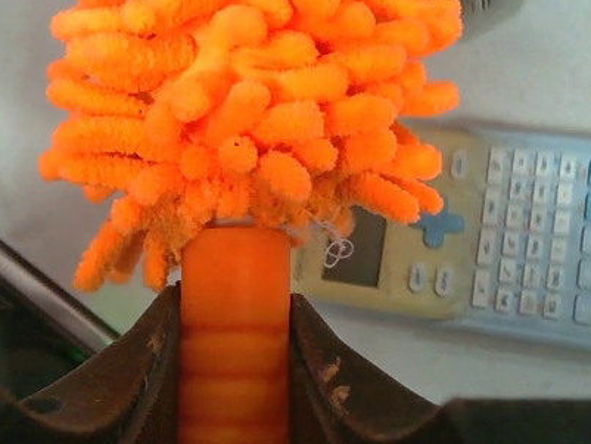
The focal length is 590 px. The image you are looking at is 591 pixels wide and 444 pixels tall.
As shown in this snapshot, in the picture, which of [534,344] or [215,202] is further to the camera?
[534,344]

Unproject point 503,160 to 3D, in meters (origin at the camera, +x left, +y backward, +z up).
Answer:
(-0.081, -0.236, 0.024)

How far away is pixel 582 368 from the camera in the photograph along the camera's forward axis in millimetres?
239

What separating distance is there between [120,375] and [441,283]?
16.8 centimetres

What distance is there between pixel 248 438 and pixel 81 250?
183 mm

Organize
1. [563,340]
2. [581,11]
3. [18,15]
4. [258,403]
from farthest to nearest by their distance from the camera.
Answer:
1. [18,15]
2. [581,11]
3. [563,340]
4. [258,403]

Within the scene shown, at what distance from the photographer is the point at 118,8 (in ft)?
0.379

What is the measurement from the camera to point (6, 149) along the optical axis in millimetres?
275

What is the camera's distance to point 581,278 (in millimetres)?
227

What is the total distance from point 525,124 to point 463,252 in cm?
6.5

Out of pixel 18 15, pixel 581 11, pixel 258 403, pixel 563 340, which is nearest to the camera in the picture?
pixel 258 403

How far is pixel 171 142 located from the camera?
0.110 m

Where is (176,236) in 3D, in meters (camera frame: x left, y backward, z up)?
(0.025, -0.119, -0.003)

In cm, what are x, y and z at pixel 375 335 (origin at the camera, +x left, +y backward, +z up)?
(-3.3, -24.7, -4.8)

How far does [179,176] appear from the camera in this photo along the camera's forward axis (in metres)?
0.112

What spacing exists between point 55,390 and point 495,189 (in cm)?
19.4

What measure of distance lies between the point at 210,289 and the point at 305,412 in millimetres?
37

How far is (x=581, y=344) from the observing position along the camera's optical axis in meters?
0.227

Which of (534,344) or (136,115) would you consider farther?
(534,344)

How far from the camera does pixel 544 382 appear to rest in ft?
0.784

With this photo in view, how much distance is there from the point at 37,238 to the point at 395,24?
0.214m

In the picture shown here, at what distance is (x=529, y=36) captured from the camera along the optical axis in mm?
260

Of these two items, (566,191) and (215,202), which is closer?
(215,202)
